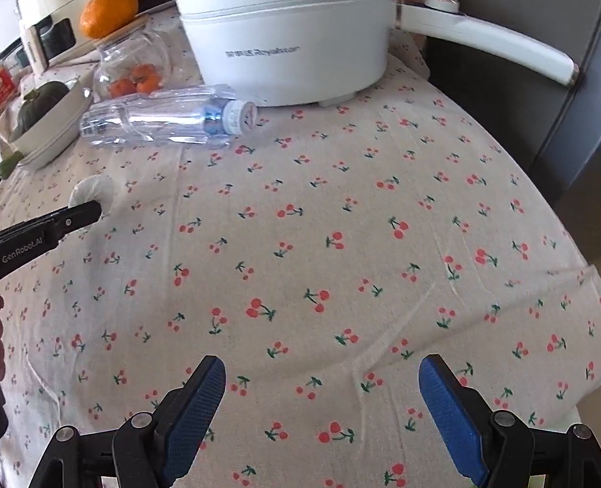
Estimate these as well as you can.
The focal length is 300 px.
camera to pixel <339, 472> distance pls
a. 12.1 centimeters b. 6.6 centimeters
a
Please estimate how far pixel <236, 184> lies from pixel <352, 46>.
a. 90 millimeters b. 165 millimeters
b
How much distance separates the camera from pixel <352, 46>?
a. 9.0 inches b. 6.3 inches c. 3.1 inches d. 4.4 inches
a
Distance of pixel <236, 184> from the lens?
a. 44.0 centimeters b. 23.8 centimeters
b
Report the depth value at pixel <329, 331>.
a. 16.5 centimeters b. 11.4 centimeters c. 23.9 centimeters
a
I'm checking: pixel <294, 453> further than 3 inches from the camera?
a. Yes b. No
a
